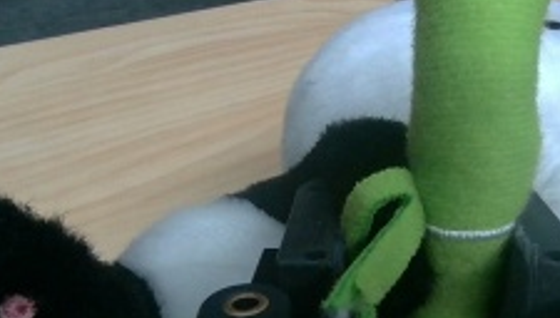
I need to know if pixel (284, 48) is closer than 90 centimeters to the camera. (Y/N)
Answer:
Y
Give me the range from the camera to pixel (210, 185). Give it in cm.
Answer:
~27.7 centimeters
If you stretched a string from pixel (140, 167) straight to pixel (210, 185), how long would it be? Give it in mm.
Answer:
~37 millimeters
